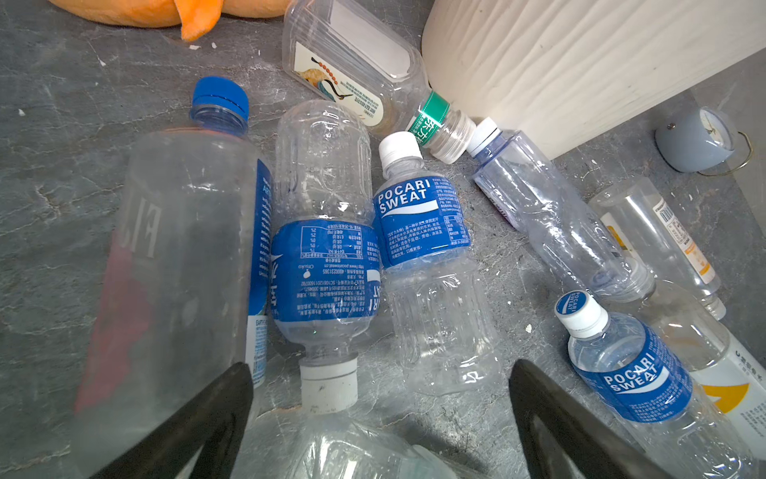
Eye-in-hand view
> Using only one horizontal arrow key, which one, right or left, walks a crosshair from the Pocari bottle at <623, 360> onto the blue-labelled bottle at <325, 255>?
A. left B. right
A
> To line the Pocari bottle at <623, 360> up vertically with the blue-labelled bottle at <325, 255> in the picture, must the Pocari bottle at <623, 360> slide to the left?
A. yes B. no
A
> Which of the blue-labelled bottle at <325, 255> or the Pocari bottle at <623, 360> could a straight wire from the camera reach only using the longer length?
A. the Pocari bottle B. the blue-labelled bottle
A
